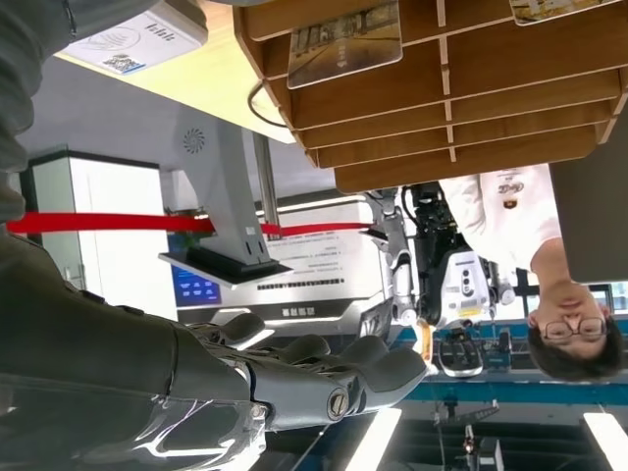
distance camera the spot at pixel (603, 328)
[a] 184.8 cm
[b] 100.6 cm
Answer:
[b]
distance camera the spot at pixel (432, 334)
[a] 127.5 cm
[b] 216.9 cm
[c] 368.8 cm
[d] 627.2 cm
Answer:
[b]
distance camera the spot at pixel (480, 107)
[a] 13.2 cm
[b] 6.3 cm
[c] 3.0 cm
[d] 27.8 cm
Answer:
[d]
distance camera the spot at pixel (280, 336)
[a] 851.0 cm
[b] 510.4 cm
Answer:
[a]
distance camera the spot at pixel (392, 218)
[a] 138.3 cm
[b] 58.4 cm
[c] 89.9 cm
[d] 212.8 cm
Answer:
[d]
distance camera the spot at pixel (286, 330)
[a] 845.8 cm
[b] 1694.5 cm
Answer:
[a]
